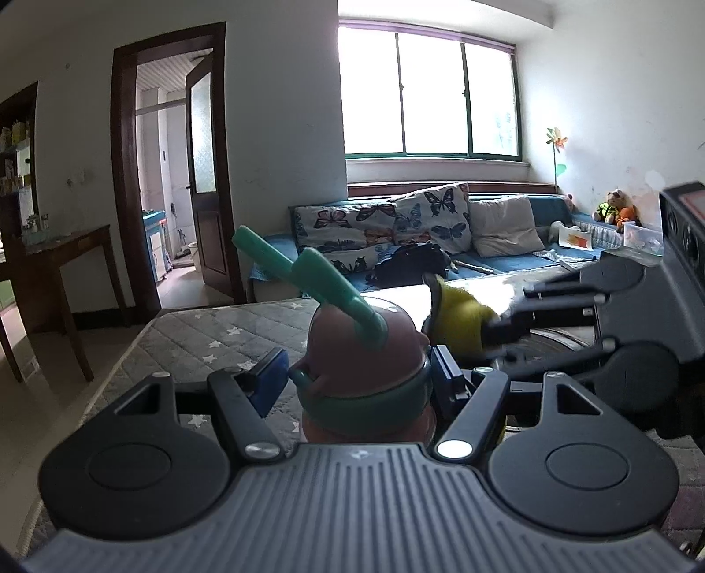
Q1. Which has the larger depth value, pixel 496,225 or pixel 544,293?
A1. Pixel 496,225

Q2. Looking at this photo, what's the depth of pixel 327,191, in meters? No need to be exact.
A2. ~2.2 m

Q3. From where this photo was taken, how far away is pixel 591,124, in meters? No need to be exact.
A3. ~2.2 m

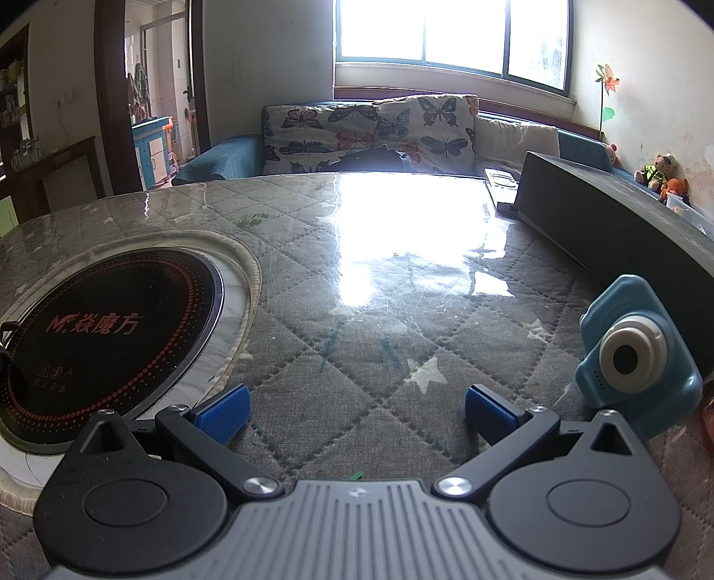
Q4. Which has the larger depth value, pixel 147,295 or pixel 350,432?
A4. Pixel 147,295

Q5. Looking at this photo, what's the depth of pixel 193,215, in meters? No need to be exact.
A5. ~0.4 m

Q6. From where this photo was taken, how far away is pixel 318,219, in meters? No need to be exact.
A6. ~0.4 m

